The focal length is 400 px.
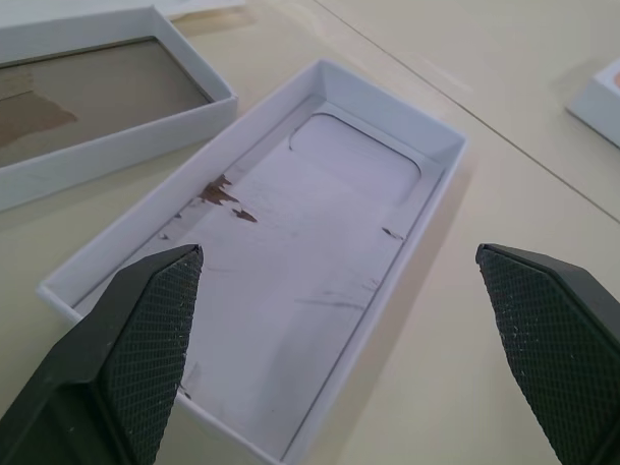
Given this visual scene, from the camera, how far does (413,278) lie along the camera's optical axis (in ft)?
0.632

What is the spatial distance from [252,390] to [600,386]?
0.113 m

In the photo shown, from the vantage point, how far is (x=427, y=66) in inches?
12.59

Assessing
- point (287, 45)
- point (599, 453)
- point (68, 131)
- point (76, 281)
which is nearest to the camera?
point (599, 453)

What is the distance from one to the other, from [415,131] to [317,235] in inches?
3.67

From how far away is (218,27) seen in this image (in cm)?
28.5

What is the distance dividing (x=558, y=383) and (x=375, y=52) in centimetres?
29.7

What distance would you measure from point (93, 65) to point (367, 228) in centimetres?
18.0

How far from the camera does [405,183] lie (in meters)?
0.231

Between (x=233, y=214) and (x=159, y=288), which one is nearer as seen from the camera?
(x=159, y=288)

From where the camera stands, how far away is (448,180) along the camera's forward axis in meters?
0.221

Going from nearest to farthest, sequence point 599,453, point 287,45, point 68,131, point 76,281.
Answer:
point 599,453 → point 76,281 → point 68,131 → point 287,45

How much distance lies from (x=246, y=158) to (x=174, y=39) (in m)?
0.089

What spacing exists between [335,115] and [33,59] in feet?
0.560

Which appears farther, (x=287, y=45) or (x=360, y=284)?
(x=287, y=45)

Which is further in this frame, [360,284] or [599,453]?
[360,284]

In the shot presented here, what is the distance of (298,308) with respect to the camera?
0.562 ft

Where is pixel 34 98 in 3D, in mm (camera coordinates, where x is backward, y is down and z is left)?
(-202, -69, 142)

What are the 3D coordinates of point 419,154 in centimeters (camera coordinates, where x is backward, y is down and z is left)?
(-24.1, -4.7, -6.6)

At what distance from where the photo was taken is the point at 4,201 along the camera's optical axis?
16.1 centimetres

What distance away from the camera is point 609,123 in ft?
0.983

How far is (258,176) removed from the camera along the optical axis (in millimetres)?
211

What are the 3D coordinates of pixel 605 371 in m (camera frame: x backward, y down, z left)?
(-0.061, 0.021, -0.045)
